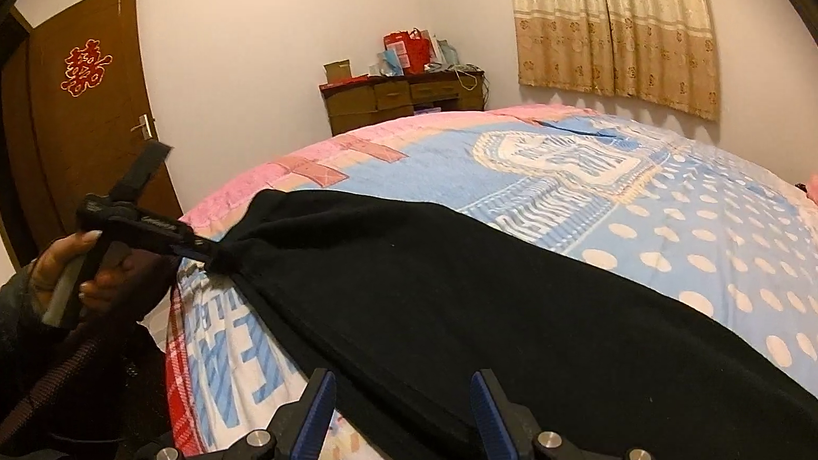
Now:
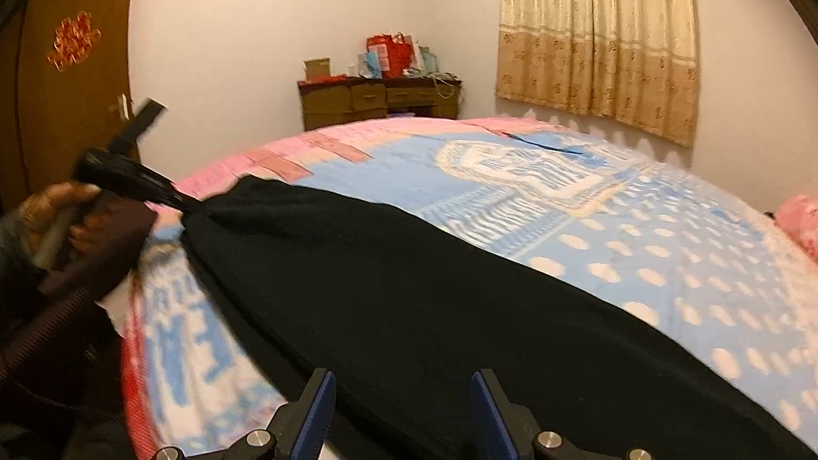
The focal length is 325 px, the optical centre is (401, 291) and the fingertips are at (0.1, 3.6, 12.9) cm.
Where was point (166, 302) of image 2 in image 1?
[208, 318]
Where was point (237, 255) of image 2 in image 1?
[280, 267]
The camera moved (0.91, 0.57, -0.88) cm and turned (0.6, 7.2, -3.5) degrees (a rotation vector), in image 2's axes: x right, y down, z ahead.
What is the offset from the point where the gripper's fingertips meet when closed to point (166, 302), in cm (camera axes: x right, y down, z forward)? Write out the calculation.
In image 1: (208, 318)
Lens distortion: too large to triangulate
Estimated depth: about 24.1 cm
Right of the camera: about -21.7 cm
Down from the camera: about 1.0 cm
Offset = (right, down, depth) - fingertips = (-21.7, 1.0, 24.1) - (0.1, 3.6, 12.9) = (-21.8, -2.6, 11.2) cm
Between the fingers? no
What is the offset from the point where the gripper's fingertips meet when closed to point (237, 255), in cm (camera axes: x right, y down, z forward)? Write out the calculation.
In image 1: (280, 267)
Lens distortion: too large to triangulate
Estimated depth: about 25.8 cm
Right of the camera: about -14.5 cm
Down from the camera: about -3.2 cm
Offset = (right, down, depth) - fingertips = (-14.5, -3.2, 25.8) - (0.1, 3.6, 12.9) = (-14.6, -6.8, 12.9) cm
Between the fingers? no
